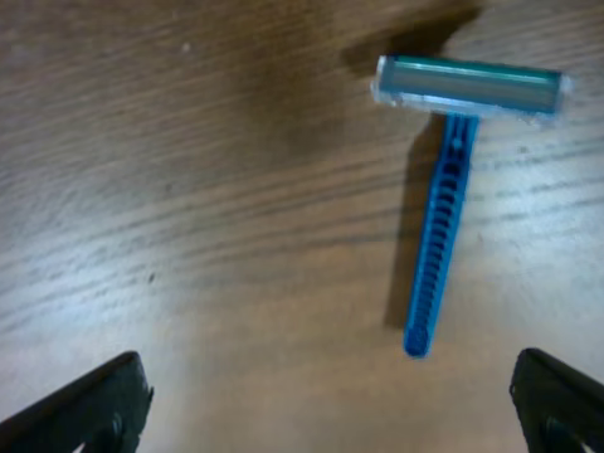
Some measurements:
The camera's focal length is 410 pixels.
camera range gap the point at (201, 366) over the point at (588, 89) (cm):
7
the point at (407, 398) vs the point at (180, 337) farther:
point at (407, 398)
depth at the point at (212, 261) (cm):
14
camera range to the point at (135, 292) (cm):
15
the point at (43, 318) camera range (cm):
16
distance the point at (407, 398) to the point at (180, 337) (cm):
11
